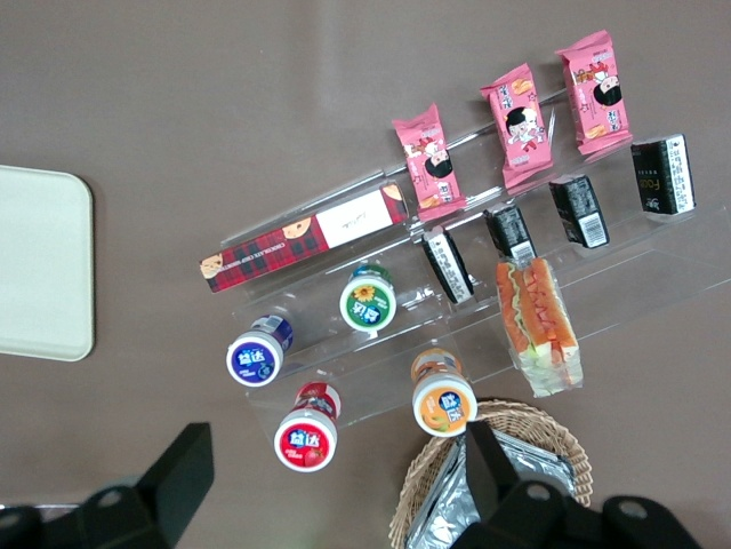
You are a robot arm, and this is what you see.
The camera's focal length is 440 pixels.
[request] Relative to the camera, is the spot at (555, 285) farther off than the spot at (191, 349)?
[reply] no
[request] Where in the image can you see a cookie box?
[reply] (303, 238)
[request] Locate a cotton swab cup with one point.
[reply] This image doesn't seem to have a cotton swab cup in it.
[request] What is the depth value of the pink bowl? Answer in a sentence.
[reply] I don't see any pink bowl in this image.
